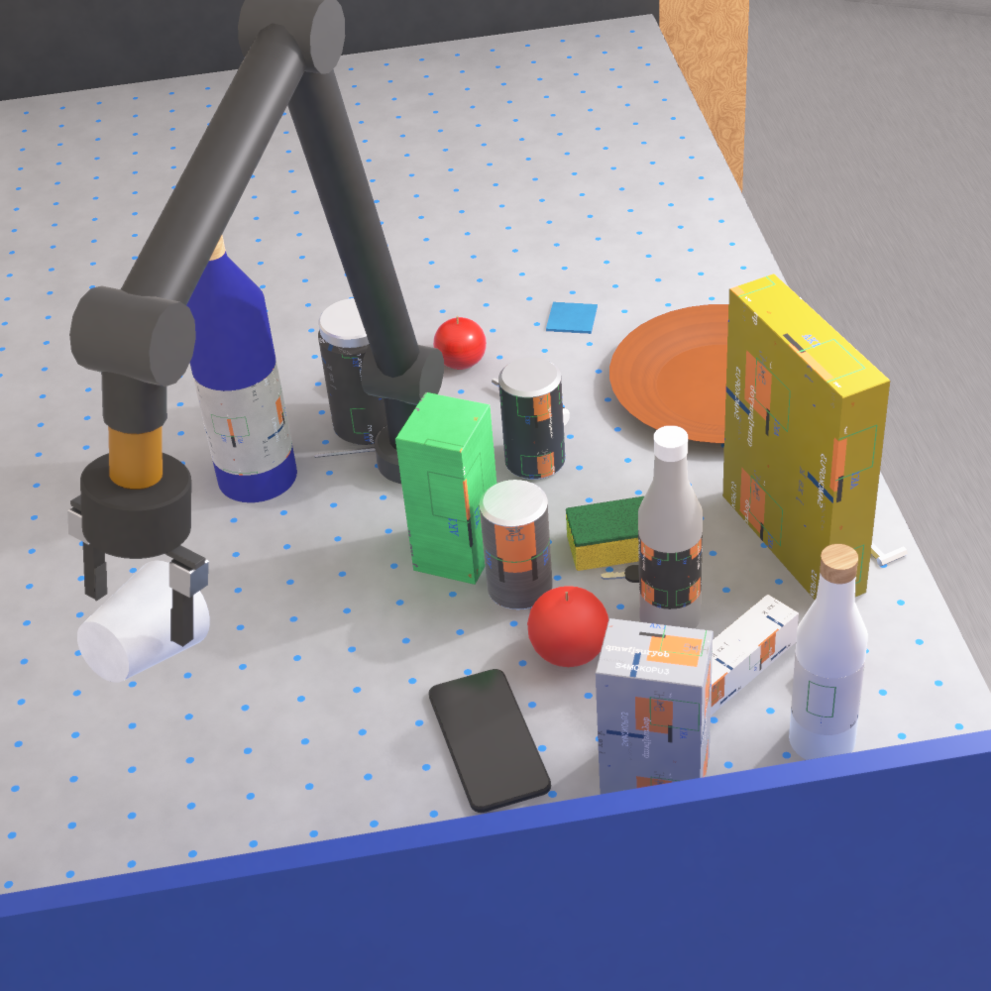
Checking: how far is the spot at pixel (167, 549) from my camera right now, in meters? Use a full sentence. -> The depth of the spot at pixel (167, 549) is 1.33 metres.
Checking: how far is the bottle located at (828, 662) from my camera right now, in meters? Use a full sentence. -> The depth of the bottle located at (828, 662) is 1.45 metres.
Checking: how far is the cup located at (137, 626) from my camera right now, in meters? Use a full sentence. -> The depth of the cup located at (137, 626) is 1.37 metres.
